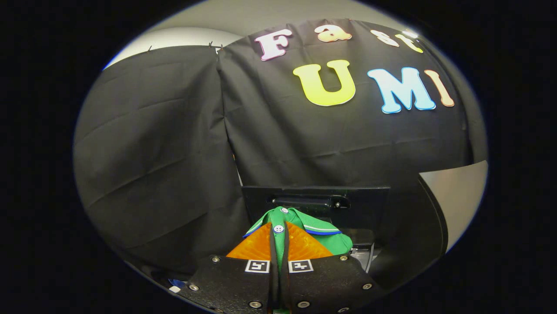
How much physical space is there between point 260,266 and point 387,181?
82.1cm

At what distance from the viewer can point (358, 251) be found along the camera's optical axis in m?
0.276

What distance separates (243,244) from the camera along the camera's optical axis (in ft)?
0.301

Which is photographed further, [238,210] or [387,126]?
[238,210]

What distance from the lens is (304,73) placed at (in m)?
0.634

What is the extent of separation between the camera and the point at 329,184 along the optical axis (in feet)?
2.459

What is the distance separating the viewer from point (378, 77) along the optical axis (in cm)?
48.8

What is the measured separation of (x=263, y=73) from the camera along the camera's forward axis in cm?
68.2

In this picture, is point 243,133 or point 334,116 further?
point 243,133

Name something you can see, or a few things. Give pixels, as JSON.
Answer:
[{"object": "green garment", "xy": [313, 223]}]

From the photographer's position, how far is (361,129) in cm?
62.4

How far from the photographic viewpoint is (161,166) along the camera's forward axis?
0.499 metres

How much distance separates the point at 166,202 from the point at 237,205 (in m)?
0.419

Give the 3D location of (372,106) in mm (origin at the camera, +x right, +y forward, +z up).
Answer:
(461, 571, 330)

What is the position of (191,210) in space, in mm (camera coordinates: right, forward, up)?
(-468, 589, -284)

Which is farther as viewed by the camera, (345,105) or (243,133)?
(243,133)

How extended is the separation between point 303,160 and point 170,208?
30.01 inches

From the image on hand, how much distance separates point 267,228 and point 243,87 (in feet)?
2.821
